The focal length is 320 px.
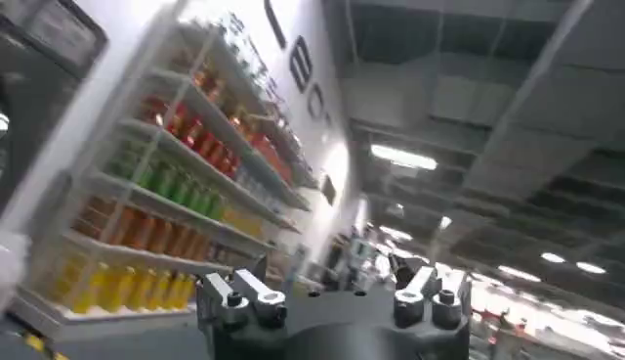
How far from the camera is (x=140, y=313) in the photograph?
1.973 metres

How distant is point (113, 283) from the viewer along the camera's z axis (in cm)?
178.1

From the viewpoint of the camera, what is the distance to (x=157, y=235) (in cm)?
203.4

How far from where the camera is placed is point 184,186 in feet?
6.620

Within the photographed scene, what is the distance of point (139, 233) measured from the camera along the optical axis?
1842 millimetres
